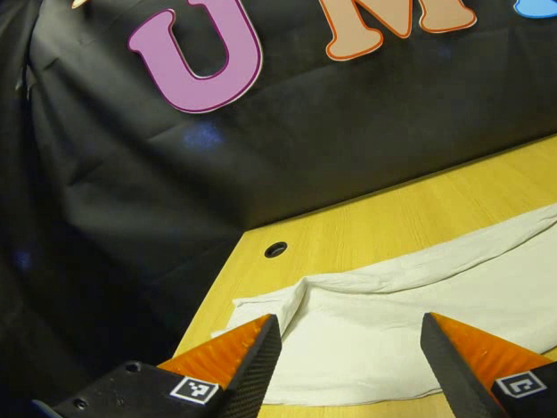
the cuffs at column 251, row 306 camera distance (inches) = 17.1
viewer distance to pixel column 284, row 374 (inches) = 10.6
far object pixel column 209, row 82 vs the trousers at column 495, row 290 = pixel column 209, row 82
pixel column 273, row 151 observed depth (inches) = 22.2
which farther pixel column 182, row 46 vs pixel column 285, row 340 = pixel column 182, row 46
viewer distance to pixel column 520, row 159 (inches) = 16.1
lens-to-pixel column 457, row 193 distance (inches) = 16.9
